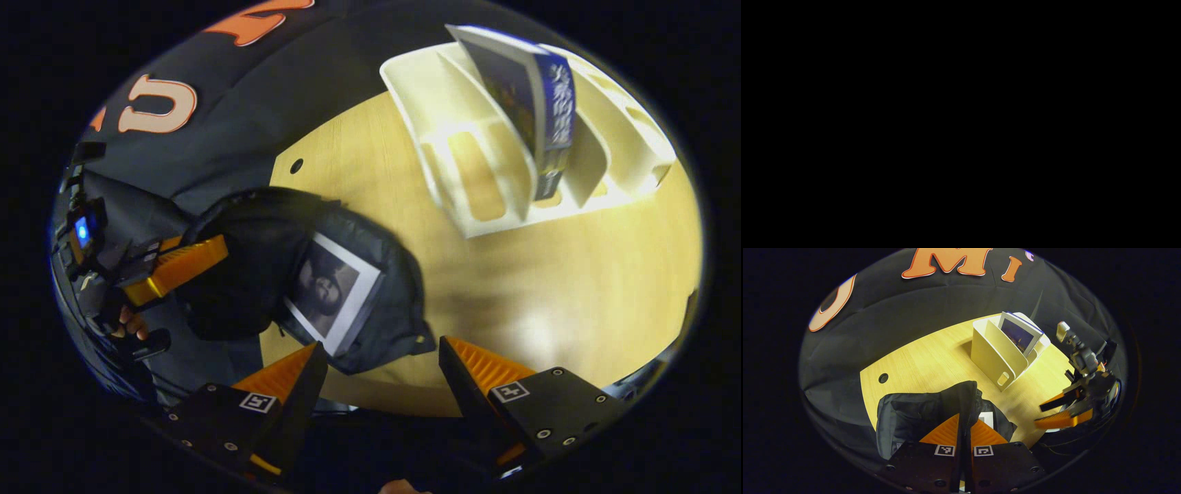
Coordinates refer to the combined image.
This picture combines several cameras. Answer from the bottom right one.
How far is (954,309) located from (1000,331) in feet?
1.013

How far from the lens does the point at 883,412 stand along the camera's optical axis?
26.6cm

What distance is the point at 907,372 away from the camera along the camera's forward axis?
430mm

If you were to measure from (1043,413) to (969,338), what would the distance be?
1.836ft

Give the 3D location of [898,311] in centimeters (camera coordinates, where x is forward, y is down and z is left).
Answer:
(31.5, -28.2, 25.2)

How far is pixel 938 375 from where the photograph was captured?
42.9 cm

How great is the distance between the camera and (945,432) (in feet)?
0.315

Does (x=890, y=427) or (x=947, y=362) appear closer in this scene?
(x=890, y=427)

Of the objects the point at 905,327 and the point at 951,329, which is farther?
the point at 951,329

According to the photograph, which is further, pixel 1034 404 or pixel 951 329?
pixel 951 329

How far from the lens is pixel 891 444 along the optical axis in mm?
210

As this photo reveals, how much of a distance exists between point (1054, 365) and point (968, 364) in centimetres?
53.3

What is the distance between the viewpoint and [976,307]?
0.552 metres

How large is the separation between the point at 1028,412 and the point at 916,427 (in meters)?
0.411

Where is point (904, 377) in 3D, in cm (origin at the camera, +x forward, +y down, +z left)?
(41.7, 1.6, 24.4)

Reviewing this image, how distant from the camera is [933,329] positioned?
548 mm

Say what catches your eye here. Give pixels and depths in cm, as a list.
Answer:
- schoolbag [914,415]: 28.8 cm

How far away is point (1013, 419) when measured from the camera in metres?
0.336
